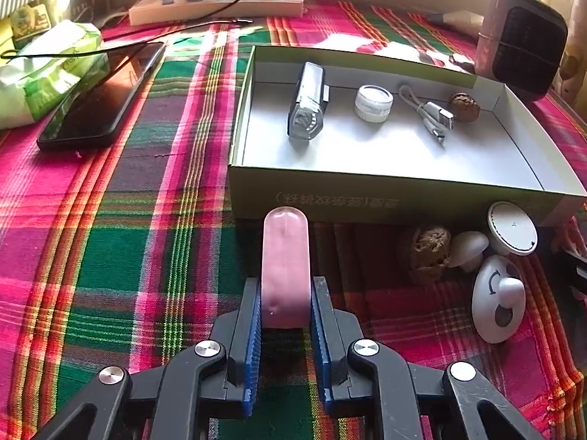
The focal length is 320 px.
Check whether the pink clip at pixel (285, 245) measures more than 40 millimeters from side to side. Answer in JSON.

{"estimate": false}

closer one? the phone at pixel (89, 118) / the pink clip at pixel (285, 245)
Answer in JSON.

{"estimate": "pink clip"}

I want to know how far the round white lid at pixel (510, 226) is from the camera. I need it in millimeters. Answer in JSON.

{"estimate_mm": 130}

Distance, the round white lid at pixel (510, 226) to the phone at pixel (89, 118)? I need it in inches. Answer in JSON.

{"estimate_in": 11}

